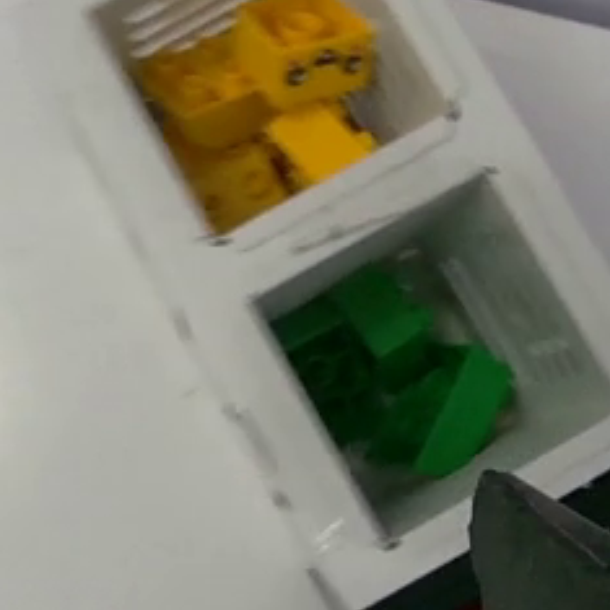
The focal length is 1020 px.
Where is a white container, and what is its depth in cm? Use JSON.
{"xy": [455, 190], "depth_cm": 27.8}
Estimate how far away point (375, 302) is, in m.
0.341
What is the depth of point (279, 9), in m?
0.318
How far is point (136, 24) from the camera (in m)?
0.298
